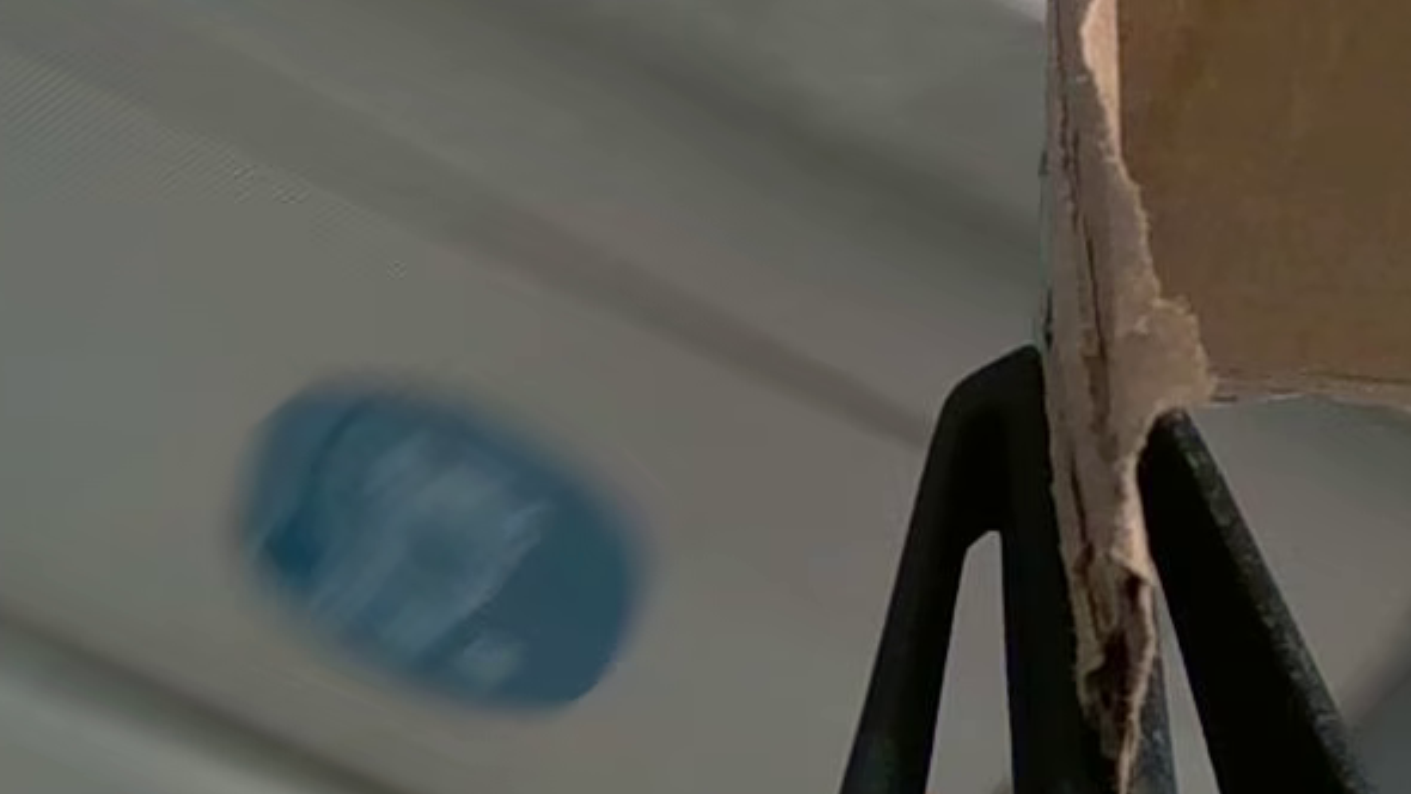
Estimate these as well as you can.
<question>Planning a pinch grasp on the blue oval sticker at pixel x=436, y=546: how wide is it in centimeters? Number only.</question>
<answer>9.4</answer>
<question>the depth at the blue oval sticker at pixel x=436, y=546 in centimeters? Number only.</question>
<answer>36.5</answer>
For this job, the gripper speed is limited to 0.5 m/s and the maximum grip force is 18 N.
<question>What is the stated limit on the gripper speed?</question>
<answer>0.5 m/s</answer>
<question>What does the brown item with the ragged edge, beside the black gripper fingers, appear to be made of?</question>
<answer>It appears to be made of cardboard.</answer>
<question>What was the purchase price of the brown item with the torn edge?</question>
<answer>The photo cannot show that.</answer>
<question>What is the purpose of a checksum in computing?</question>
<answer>A checksum is used to detect errors in data that has been stored or transmitted.</answer>
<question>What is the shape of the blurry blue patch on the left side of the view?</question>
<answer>The blue patch is oval.</answer>
